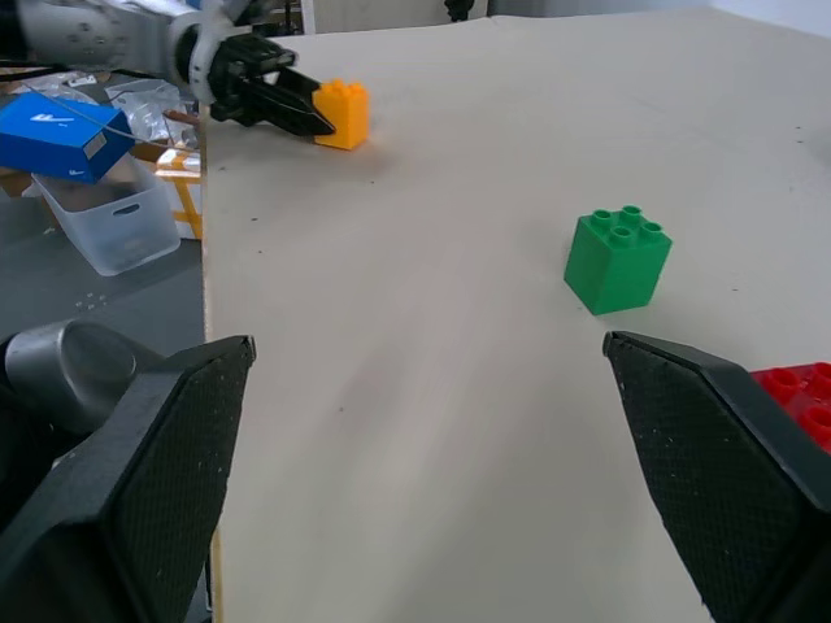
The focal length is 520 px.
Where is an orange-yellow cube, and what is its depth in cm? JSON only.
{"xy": [342, 103], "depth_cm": 36.7}
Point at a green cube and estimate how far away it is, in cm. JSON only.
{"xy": [618, 253], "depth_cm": 22.3}
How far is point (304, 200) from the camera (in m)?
0.33
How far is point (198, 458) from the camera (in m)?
0.07
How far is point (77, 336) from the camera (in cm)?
37.6
